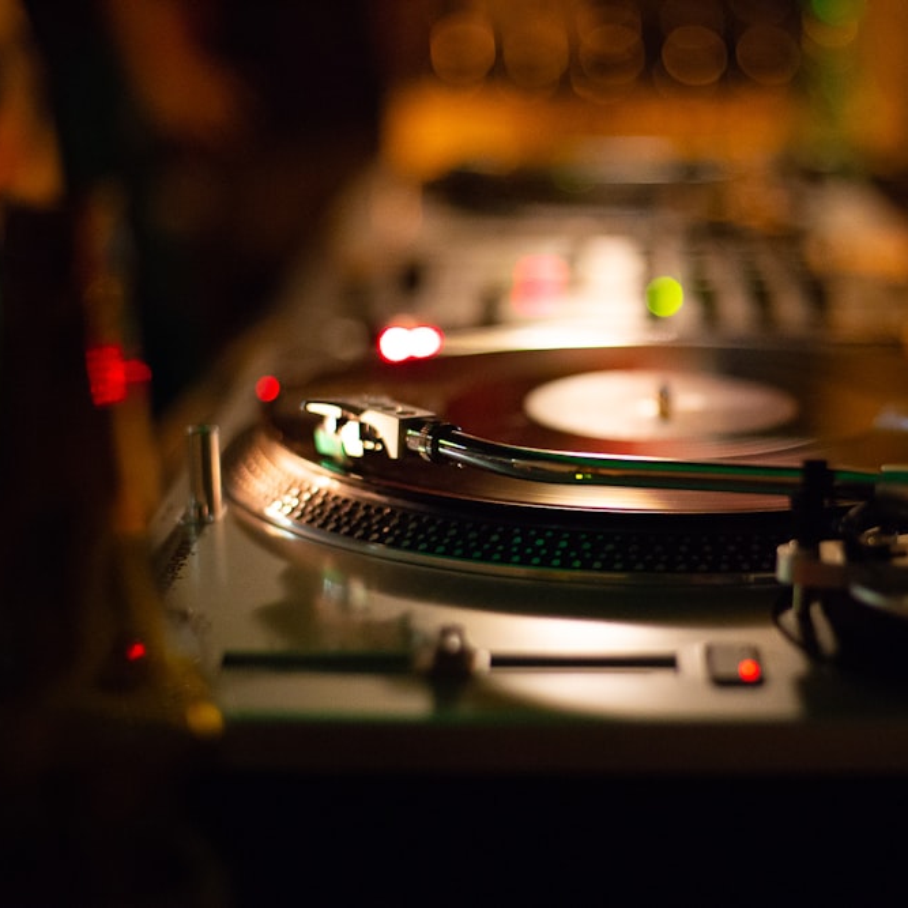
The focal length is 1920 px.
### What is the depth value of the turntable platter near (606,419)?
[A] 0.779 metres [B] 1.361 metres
A

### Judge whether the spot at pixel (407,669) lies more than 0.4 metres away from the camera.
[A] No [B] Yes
B

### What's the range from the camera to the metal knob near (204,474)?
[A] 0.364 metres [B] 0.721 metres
B

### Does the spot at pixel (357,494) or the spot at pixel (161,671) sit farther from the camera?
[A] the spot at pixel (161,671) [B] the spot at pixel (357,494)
B

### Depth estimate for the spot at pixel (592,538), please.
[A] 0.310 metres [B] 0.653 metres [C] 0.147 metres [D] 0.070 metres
B

